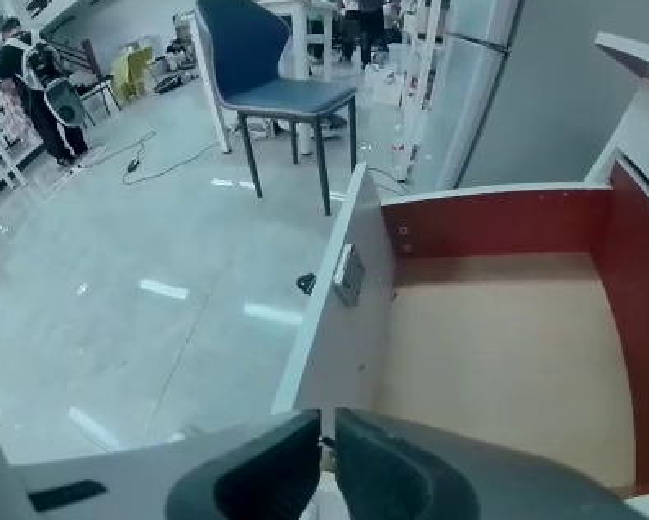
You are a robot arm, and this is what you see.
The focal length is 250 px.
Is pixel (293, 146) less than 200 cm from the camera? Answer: Yes
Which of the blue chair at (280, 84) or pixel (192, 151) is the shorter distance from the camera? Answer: The blue chair at (280, 84)
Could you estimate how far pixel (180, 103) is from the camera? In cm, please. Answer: Around 221.3 cm
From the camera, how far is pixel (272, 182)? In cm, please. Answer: Around 116.7 cm
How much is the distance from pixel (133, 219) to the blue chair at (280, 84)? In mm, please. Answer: Around 912 mm
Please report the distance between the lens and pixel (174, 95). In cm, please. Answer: Around 251.5 cm
